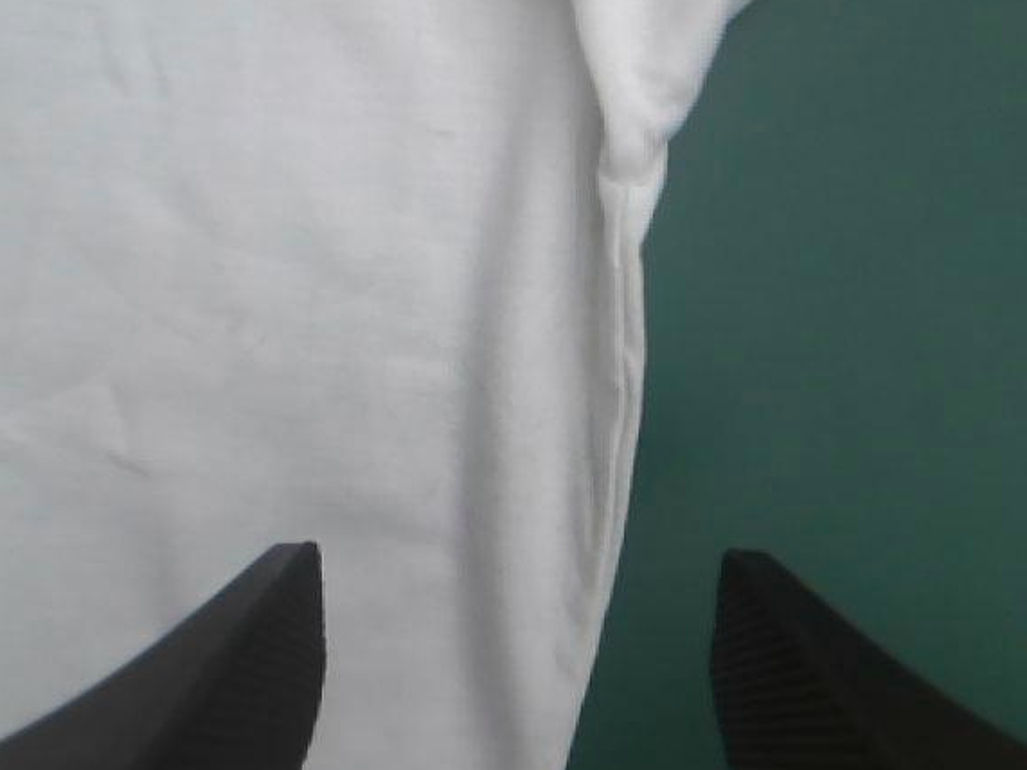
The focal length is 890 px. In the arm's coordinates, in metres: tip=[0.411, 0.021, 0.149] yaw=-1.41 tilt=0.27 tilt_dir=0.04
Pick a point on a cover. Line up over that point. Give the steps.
Cover: at (540, 384)
Going straight down, the gripper lands at: (505, 496)
Error right in the image ≈ 0.007 m
Error up in the image ≈ 0.024 m
Image right, in the arm's axes = (cos(yaw), sin(yaw)) = (cos(-1.41), sin(-1.41)) = (0.160, -0.987)
Image up, in the arm's axes = (-sin(yaw), cos(yaw)) = (0.987, 0.160)
Move = error right × image right + error up × image up = 0.007 × (0.160, -0.987) + 0.024 × (0.987, 0.160) = (0.025, -0.003) m
Goal = tip + move = (0.411, 0.021) + (0.025, -0.003) = (0.436, 0.018) m
Length of the move = √(0.025² + (-0.003)²) = 0.025 m
Lined up to begin with (within 0.02 m)? 0.025 ≥ 0.02, so no
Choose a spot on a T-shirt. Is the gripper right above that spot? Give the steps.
T-shirt: at (261, 259)
Going straight down, the gripper lands at: (505, 496)
Error right in the image ≈ -0.052 m
Error up in the image ≈ 0.049 m
Image right, in the arm's axes = (cos(yaw), sin(yaw)) = (cos(-1.41), sin(-1.41)) = (0.160, -0.987)
Image up, in the arm's axes = (-sin(yaw), cos(yaw)) = (0.987, 0.160)
Move = error right × image right + error up × image up = -0.052 × (0.160, -0.987) + 0.049 × (0.987, 0.160) = (0.040, 0.059) m
Goal = tip + move = (0.411, 0.021) + (0.040, 0.059) = (0.451, 0.080) m
Length of the move = √(0.040² + 0.059²) = 0.071 m
Lined up (within 0.02 m)? 0.071 ≥ 0.02, so no
